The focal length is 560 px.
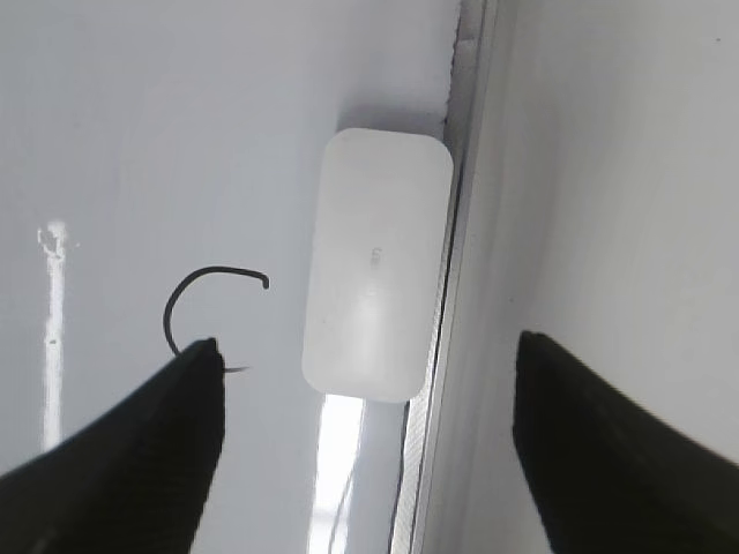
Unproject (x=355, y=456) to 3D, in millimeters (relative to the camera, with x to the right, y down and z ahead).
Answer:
(-9, 110, 312)

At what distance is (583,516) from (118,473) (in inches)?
2.70

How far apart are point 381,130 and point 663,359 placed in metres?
0.191

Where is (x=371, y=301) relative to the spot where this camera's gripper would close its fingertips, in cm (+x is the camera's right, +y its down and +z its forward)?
(0.1, -0.2, 16.7)

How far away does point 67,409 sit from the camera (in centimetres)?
32.3

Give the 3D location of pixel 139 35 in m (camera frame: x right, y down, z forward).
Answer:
(-0.120, -0.113, 0.294)

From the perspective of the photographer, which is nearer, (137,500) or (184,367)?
(137,500)

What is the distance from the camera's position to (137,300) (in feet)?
1.023

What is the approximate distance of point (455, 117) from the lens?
28.7cm

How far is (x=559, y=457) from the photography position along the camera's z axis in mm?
98

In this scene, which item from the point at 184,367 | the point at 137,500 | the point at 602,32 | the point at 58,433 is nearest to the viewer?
the point at 137,500

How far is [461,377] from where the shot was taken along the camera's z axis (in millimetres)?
311

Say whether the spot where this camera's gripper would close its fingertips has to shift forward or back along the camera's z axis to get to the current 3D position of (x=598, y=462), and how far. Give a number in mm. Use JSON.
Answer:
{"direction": "back", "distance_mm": 37}

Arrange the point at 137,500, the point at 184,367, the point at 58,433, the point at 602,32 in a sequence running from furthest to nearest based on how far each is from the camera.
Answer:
the point at 58,433
the point at 602,32
the point at 184,367
the point at 137,500

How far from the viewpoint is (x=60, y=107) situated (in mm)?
302

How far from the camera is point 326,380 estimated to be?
28.9 cm

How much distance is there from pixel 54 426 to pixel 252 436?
0.114 metres

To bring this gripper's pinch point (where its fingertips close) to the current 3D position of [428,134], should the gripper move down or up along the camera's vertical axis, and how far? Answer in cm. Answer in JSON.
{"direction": "up", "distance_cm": 8.7}

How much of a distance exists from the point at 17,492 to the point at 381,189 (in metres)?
0.224

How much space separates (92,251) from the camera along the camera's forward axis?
0.310m

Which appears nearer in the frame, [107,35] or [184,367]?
[184,367]

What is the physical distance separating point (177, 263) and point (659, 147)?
258 mm

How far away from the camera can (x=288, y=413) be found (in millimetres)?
313

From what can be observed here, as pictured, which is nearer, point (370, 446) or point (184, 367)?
point (184, 367)

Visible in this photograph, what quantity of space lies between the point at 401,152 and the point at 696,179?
152mm

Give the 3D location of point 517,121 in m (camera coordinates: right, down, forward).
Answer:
(0.075, -0.069, 0.292)

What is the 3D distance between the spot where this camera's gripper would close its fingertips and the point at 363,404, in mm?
195
